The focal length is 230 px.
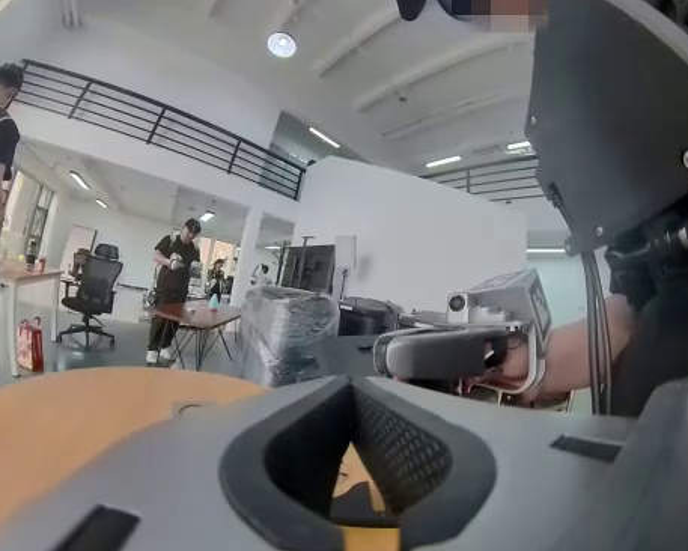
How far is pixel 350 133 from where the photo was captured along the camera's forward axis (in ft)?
22.916

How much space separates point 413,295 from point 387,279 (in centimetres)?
54.0

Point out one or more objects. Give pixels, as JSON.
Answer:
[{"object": "tabletop", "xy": [20, 437]}]

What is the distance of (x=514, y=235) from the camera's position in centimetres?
236.2

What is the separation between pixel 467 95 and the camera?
512.0 cm

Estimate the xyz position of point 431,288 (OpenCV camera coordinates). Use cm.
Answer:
(122.8, 19.1, 307.9)

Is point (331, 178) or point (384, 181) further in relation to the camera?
point (331, 178)

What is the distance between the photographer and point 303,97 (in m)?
5.729

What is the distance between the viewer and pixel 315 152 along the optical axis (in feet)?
27.387

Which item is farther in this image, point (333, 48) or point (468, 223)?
point (333, 48)

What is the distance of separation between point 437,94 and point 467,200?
5320mm

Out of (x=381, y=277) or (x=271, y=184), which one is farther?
(x=271, y=184)

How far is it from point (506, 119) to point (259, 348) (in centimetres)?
903.5

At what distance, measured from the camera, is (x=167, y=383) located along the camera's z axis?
802 millimetres

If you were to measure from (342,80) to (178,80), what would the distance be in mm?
4694

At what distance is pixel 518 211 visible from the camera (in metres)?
2.335

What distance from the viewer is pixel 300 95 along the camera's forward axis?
5662 millimetres

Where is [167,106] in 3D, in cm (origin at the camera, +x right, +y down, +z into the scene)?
(-393.0, -365.1, 346.5)
